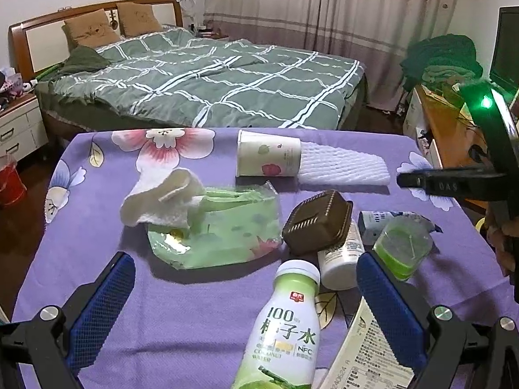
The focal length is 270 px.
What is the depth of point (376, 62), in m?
2.511
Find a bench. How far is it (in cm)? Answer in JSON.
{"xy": [165, 315], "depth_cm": 21.4}
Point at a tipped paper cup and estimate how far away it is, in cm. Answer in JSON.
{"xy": [269, 155], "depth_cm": 35.4}
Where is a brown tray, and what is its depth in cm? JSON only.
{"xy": [318, 221], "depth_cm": 24.0}
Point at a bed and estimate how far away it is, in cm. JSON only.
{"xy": [200, 79], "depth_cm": 125.4}
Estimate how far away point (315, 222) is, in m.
0.242
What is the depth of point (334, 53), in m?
2.718
